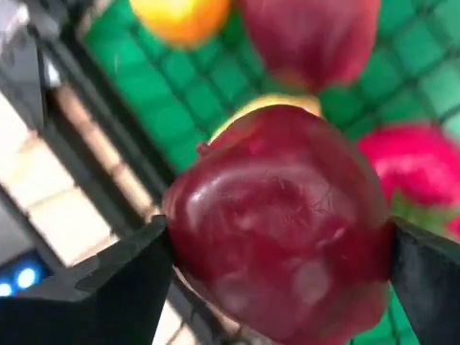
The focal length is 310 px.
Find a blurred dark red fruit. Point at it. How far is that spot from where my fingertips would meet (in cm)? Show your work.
Where the fingertips would meet: at (280, 229), depth: about 11.0 cm
Blurred dark red fruit: at (277, 225), depth: about 8.0 cm
Forward = object depth - fingertip depth = 8.0 - 11.0 = -3.0 cm
Right of the fingertips: about -0.4 cm
Down from the fingertips: about -0.6 cm
Distance = sqrt(forward^2 + right^2 + down^2) = sqrt((-3.0)^2 + (-0.4)^2 + (-0.6)^2) = 3.1 cm
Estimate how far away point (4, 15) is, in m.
0.23
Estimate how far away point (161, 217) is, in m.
0.10
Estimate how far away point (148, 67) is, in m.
0.23
